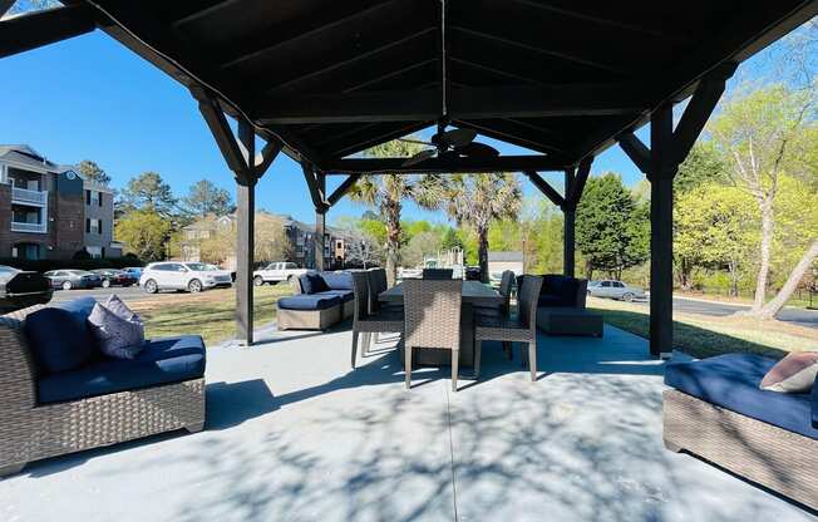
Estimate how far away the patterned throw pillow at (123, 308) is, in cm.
251.9
